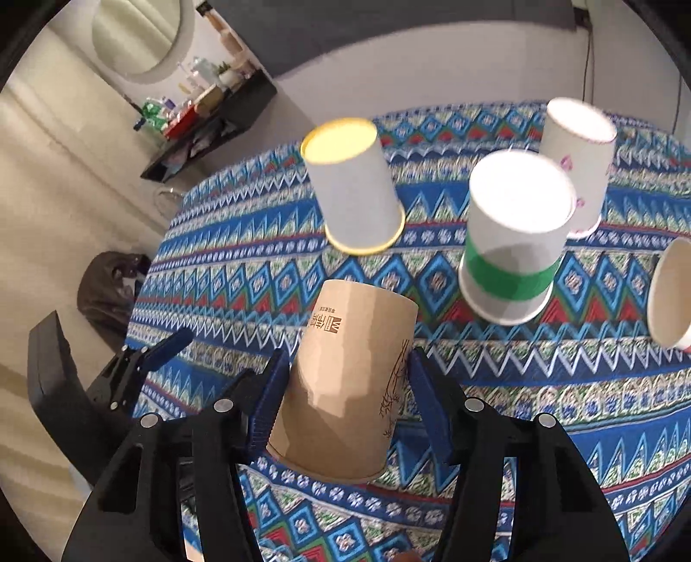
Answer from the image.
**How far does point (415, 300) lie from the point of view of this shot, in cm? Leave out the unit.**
19.1

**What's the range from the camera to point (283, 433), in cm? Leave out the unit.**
10.0

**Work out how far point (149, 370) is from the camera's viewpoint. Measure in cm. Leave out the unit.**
17.1

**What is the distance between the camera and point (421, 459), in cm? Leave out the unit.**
14.2

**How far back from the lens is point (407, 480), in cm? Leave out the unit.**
13.8

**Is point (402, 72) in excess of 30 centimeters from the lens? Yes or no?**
Yes

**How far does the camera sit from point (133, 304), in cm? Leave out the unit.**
83.9

